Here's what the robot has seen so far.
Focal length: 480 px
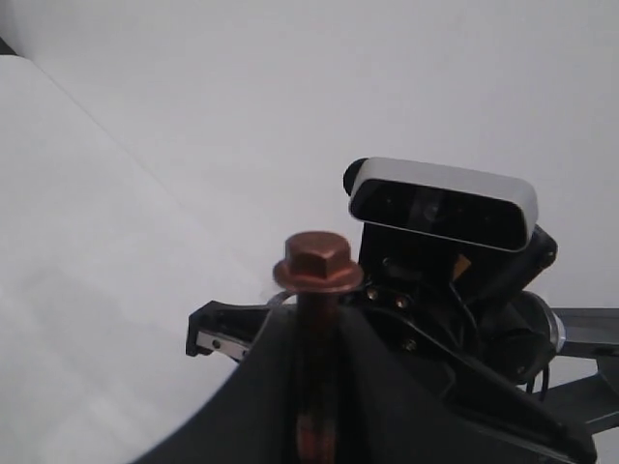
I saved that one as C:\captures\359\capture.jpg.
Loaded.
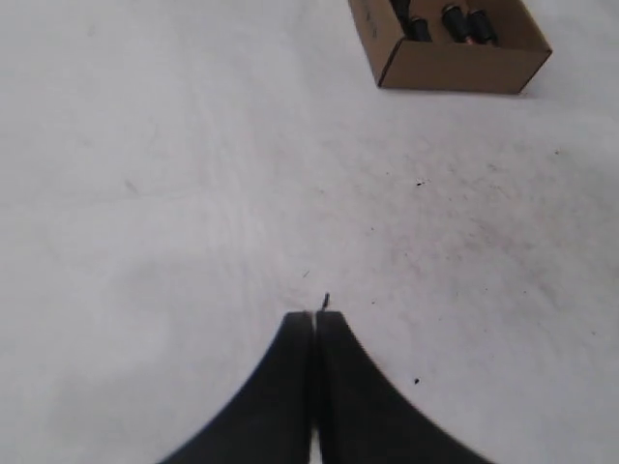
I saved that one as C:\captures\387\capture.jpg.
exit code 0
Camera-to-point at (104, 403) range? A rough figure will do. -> Approximately 23 cm.
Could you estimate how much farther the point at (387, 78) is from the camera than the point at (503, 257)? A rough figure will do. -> Approximately 7 cm.
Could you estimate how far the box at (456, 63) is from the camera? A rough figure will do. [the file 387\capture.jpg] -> Approximately 41 cm.
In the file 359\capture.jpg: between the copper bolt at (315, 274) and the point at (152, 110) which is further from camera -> The point at (152, 110).
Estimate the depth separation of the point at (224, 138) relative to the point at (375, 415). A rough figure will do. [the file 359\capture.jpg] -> Approximately 58 cm.
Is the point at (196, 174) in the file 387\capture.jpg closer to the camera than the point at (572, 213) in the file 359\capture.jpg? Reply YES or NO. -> YES.
